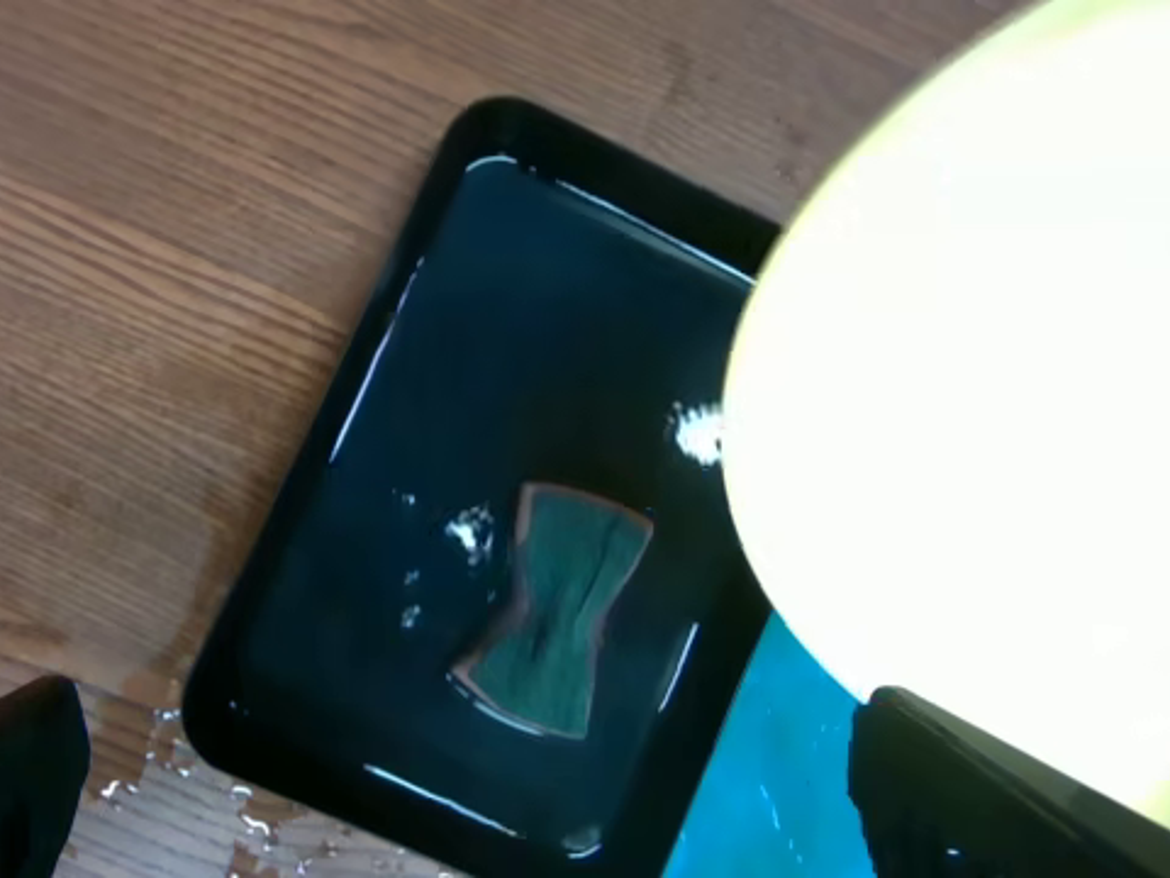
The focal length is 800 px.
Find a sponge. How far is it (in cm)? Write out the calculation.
Pixel: (547, 640)
Edge pixels: (513, 722), (588, 492)
Apparent size = sqrt((588 - 513)^2 + (722 - 492)^2) = 242 px
Physical size: about 9.2 cm
Depth = focal length * physical size / apparent size = 800 * 9.2 / 242 = 30.4 cm
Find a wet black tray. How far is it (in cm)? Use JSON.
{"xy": [396, 415], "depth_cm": 32.4}
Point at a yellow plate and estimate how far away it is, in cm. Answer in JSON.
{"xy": [1029, 367], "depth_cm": 17.5}
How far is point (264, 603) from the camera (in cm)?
31.6
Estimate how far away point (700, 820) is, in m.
0.326
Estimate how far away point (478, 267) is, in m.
0.329
